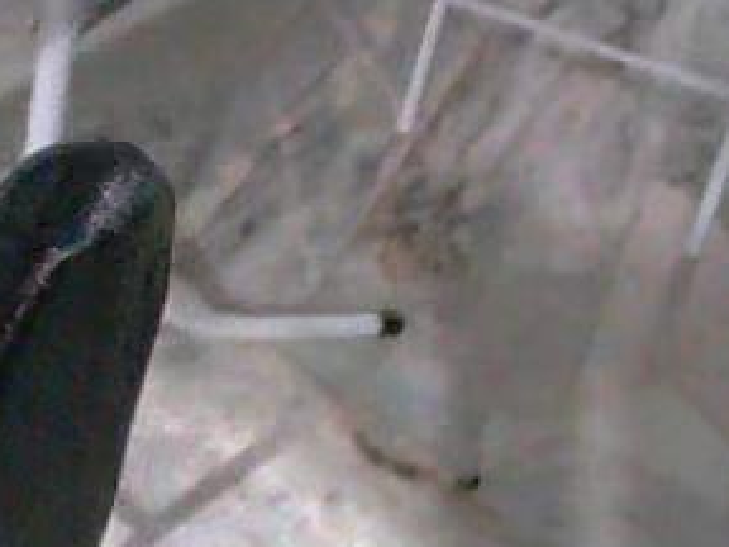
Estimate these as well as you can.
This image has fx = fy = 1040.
Say the depth of point column 454, row 327.

approximately 42.0 in

How far is point column 548, row 249 from point column 353, row 345?

approximately 9.7 in

How far is point column 603, row 310 from where the picture was taken?

approximately 42.1 in

